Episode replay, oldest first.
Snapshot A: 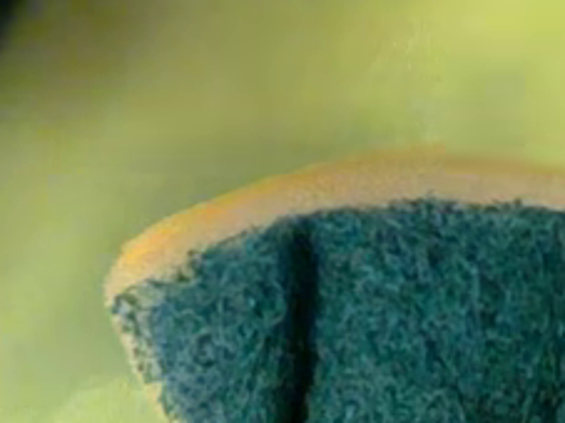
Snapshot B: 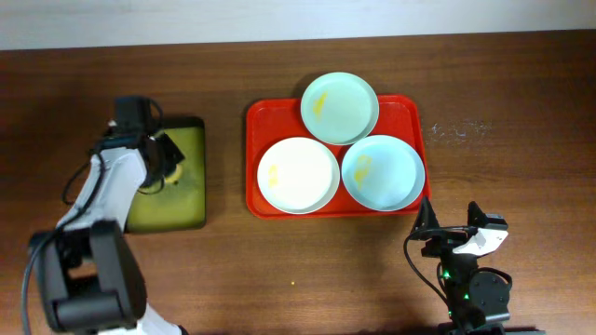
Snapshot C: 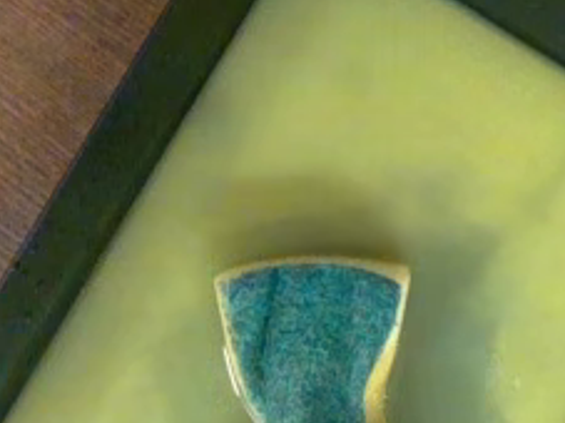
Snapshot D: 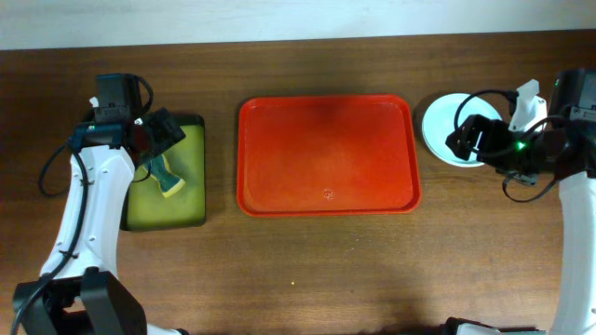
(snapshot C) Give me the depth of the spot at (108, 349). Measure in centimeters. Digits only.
25
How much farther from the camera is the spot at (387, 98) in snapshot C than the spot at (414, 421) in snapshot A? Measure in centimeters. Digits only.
17
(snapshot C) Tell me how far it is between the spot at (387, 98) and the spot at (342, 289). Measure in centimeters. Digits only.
7
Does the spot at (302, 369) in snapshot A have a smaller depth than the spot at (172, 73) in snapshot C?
yes
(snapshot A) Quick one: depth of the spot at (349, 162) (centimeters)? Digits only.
14
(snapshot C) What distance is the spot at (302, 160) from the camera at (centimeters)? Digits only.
25
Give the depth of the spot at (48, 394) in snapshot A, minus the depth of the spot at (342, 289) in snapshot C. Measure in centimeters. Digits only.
-7
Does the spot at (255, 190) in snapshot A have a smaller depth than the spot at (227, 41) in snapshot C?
yes
